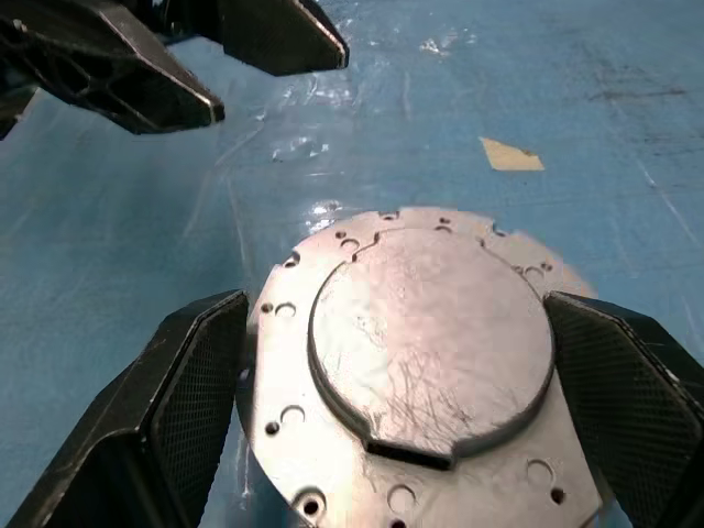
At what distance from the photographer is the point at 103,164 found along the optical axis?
227 mm

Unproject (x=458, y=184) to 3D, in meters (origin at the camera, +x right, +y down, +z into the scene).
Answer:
(0.053, -0.037, 0.201)

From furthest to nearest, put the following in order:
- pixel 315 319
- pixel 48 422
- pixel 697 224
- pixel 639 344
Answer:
pixel 697 224, pixel 48 422, pixel 315 319, pixel 639 344

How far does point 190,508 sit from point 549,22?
1.209ft

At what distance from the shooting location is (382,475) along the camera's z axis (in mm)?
76

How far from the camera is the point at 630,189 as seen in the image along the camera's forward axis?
0.630 feet

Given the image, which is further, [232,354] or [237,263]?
[237,263]

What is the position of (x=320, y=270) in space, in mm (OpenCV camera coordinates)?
(-6, 1, 107)

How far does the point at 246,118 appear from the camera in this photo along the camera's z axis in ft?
0.813

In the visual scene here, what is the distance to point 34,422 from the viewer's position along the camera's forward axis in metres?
0.138

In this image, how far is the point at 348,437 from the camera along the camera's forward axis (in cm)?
8.0

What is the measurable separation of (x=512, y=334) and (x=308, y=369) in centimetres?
4.3

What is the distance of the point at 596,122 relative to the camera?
22.9 centimetres

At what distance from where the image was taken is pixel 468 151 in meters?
0.218

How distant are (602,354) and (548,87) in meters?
0.228

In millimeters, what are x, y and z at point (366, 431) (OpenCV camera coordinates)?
(4, 30, 77)

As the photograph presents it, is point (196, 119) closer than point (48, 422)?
Yes

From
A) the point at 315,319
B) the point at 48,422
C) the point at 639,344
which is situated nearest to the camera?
the point at 639,344

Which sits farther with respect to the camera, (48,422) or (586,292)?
(48,422)

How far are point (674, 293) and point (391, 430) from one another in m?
0.136

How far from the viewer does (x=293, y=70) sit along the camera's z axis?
0.129 meters

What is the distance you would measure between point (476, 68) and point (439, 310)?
0.234 metres

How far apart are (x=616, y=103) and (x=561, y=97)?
0.096 feet
